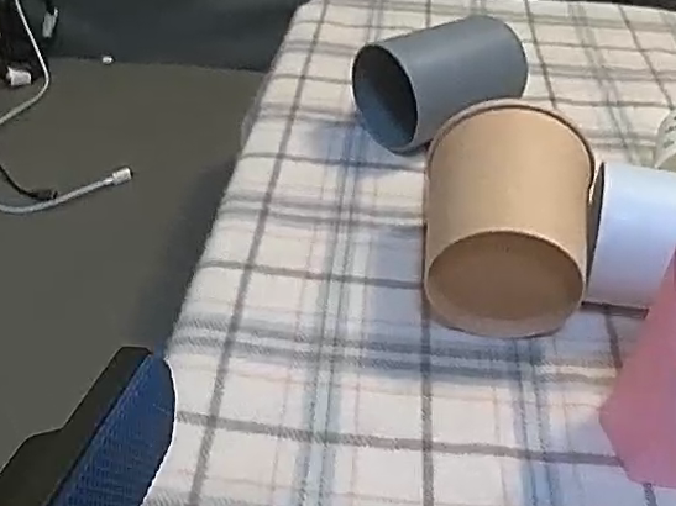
### For someone standing in front of the camera and facing it, is the tan cup @ <504, 165> to their left or right?
Left

### Which side edge, left or right, could the tan cup @ <504, 165> reach only after the longer sideways trip?
Left

